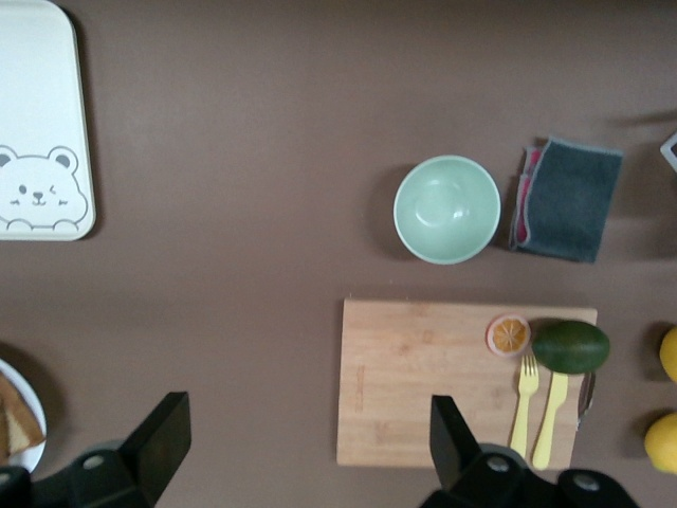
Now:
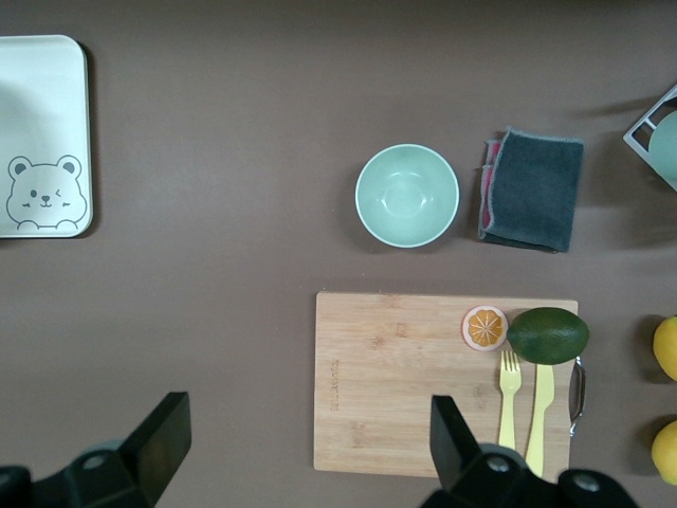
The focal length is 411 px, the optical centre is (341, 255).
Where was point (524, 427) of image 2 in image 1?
[536, 423]
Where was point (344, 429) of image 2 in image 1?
[367, 428]
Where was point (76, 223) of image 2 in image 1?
[77, 224]
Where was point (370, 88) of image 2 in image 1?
[407, 83]
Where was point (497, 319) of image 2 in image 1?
[521, 327]
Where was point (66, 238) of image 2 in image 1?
[66, 241]
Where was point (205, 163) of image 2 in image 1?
[222, 161]
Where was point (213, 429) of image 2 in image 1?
[235, 429]
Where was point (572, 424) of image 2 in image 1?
[579, 419]
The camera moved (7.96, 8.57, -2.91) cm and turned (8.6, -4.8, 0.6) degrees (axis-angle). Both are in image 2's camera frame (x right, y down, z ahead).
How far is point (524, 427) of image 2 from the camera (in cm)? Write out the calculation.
Match in image 1: (536, 423)
Lens distortion: small
Corrected for the turn = (536, 423) rotated by (-8.6, 4.8, -0.6) degrees = (600, 508)
Parallax in y = 508 − 427 = 81 px
Pixels from centre = 508 − 255 = 253 px
Depth = (focal length × move down − pixels from centre × move ahead) / parallax = (411 × 8.57 − 253 × (-2.91)) / 81 = (3522.27 − (-736.23)) / 81 = 4258.5 / 81 = 52.6 cm
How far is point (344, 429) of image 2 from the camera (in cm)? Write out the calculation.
Match in image 1: (367, 428)
Lens distortion: small
Corrected for the turn = (367, 428) rotated by (-8.6, 4.8, -0.6) degrees = (408, 508)
Parallax in y = 508 − 429 = 79 px
Pixels from centre = 508 − 255 = 253 px
Depth = (focal length × move down − pixels from centre × move ahead) / parallax = (411 × 8.57 − 253 × (-2.91)) / 79 = (3522.27 − (-736.23)) / 79 = 4258.5 / 79 = 53.9 cm
